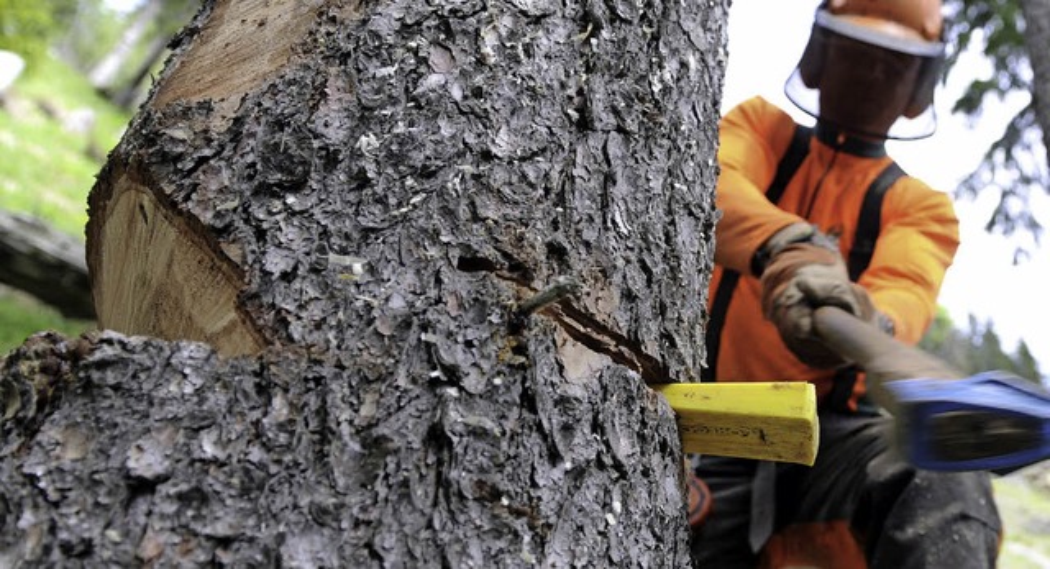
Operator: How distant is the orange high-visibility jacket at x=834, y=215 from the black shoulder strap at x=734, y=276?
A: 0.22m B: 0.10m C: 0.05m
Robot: A
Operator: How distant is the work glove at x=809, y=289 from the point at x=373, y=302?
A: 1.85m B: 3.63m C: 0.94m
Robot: C
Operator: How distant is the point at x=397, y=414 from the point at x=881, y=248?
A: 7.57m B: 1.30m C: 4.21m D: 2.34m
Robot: B
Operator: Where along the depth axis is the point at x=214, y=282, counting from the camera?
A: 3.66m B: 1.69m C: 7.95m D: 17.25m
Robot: B
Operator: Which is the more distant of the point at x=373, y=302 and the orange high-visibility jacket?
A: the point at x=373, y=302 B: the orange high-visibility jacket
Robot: B
